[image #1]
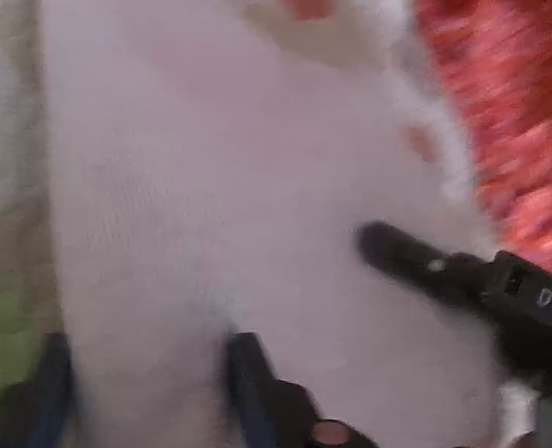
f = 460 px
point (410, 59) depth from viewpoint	470 millimetres
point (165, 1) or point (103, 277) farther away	Point (165, 1)
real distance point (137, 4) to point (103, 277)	145 millimetres
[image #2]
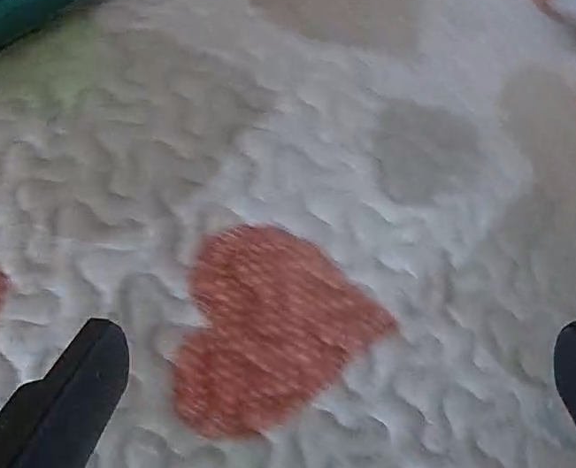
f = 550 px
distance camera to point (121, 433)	187 millimetres
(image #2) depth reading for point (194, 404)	196 millimetres
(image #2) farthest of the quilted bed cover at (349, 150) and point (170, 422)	The quilted bed cover at (349, 150)
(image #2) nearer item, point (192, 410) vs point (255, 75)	Point (192, 410)
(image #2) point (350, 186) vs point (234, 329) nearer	Point (234, 329)
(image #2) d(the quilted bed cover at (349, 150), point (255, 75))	63 millimetres
